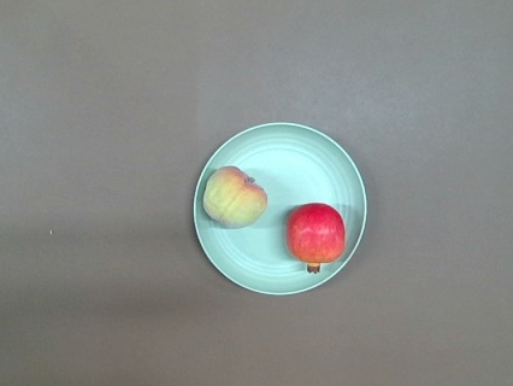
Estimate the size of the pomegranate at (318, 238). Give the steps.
True span ≈ 7.8 cm
Edge pixels: (296, 207), (334, 259)
Span in pixels = √((334 - 296)² + (259 - 207)²) = 64 px
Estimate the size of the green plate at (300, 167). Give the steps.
True span ≈ 22.6 cm
Edge pixels: (193, 209), (365, 209)
Span in pixels = 365 - 193 = 172 px
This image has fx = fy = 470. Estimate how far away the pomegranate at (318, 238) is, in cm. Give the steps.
Distance = focal length × true span / span in pixels = 470 × 7.8 / 64 = 57.3 cm
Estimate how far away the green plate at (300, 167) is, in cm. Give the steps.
Distance = focal length × true span / span in pixels = 470 × 22.6 / 172 = 61.8 cm
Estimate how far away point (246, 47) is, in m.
0.599
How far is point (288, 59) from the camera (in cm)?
59.8
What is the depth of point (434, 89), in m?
0.595
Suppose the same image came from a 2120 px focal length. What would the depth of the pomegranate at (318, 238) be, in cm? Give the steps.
Distance = focal length × true span / span in pixels = 2120 × 7.8 / 64 = 258.4 cm
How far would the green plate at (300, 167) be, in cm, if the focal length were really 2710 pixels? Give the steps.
Distance = focal length × true span / span in pixels = 2710 × 22.6 / 172 = 356.1 cm
